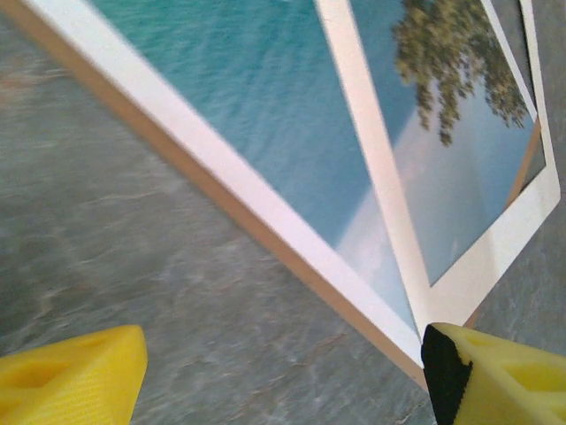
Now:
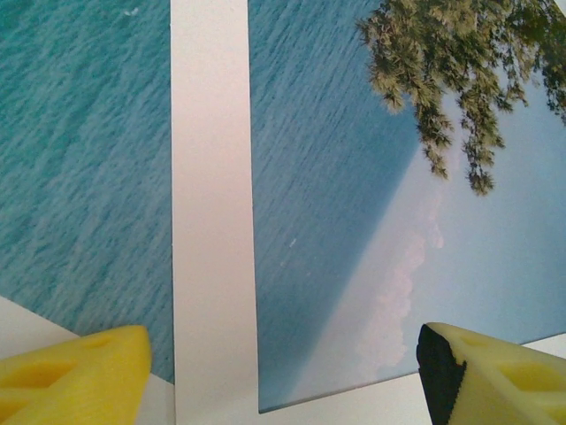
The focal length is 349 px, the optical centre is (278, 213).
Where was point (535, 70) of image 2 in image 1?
[480, 75]
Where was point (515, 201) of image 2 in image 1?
[462, 154]
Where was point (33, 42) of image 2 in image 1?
[244, 8]
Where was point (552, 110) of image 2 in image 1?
[487, 102]
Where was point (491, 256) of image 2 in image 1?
[447, 184]
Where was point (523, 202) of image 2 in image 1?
[467, 156]
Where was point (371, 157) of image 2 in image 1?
[392, 109]
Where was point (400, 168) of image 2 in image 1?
[405, 119]
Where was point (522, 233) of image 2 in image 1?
[464, 175]
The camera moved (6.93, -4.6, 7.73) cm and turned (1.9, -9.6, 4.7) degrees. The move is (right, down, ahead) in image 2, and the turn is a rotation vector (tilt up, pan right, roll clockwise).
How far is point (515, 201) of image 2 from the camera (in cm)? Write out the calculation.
Same point in image 1: (462, 154)
Lens distortion: small
Corrected for the turn = (462, 154) rotated by (-1.9, 9.6, -4.7) degrees = (537, 141)
Parallax in y = 141 − 201 = -60 px
Pixels from centre = 141 − 213 = -72 px
Depth = (focal length × move down − pixels from centre × move ahead) ÷ parallax = (349 × (-4.6) − (-72) × 7.73) ÷ (-60) = (-1605.4 − (-556.56)) ÷ (-60) = -1048.84 ÷ (-60) = 17.5 cm
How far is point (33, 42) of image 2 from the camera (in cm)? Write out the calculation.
Same point in image 1: (244, 8)
Lens distortion: small
Corrected for the turn = (244, 8) rotated by (-1.9, 9.6, -4.7) degrees = (287, 25)
Parallax in x = 287 − 33 = 254 px
Pixels from centre = 287 − 278 = 9 px
Depth = (focal length × move right − pixels from centre × move ahead) ÷ parallax = (349 × 6.93 − 9 × 7.73) ÷ 254 = (2418.57 − 69.57) ÷ 254 = 2349 ÷ 254 = 9.2 cm
